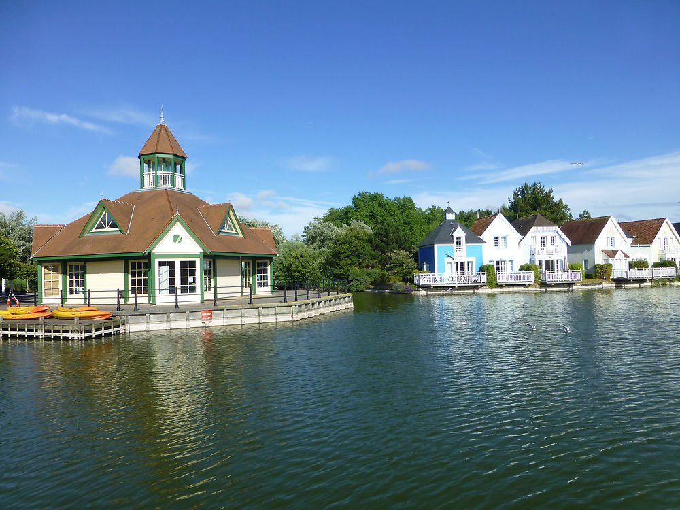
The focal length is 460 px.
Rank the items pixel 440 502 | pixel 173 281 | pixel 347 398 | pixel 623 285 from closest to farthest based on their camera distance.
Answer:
pixel 440 502 < pixel 347 398 < pixel 173 281 < pixel 623 285

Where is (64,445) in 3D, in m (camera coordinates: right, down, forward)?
(-5.97, 4.14, 10.06)

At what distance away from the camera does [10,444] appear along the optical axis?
1018 centimetres

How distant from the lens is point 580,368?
15.4 metres

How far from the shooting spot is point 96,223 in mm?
32812

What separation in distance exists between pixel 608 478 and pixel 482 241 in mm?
49111

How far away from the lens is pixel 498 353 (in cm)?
1833

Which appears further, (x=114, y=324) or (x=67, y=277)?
(x=67, y=277)

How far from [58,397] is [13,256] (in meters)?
33.6

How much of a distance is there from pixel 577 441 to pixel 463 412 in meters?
2.72

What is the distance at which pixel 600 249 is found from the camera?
196 feet

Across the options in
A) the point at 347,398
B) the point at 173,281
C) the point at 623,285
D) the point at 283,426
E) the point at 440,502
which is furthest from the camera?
the point at 623,285

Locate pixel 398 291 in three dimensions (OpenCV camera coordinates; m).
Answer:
(6.78, 4.25, 54.12)

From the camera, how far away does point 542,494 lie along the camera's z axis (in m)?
7.80

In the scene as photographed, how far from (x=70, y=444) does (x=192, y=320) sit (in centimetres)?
1648

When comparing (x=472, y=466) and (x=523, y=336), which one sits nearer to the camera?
(x=472, y=466)

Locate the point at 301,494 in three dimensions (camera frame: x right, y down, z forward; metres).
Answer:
(-0.66, 4.13, 8.01)

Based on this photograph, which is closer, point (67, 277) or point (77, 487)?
point (77, 487)

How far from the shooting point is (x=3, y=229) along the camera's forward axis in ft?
168

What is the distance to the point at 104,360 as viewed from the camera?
18.3 m

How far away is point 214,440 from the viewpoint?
10211 millimetres

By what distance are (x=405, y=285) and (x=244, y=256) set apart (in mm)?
24351

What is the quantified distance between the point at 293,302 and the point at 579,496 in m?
23.8
